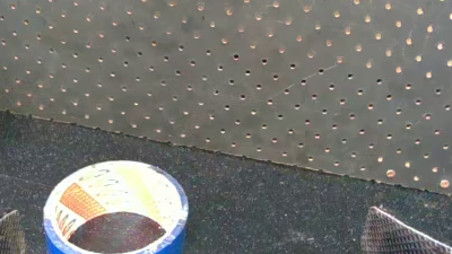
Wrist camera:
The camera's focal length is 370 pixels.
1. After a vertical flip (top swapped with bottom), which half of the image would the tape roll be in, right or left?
Left
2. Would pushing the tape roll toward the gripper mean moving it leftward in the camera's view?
No
